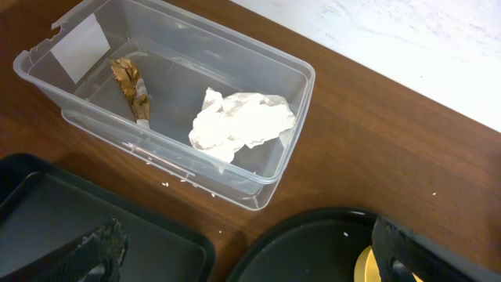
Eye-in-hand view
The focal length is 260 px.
Prompt: Which side of the brownish-gold wrapper do I put my fingers on to slide it farther from the gripper, right or left, in the camera view?
Response: right

Prompt: If the brownish-gold wrapper were pushed directly toward the centre of the photo, which way would it move in the image, left or right?
Response: right

Prompt: Which side of the image is free of the shallow black tray @ (x=55, y=206), left or right?
Response: right

Prompt: Gust hitting the shallow black tray @ (x=55, y=206) on its centre-facing side: would it move right or left in the photo?
Response: left

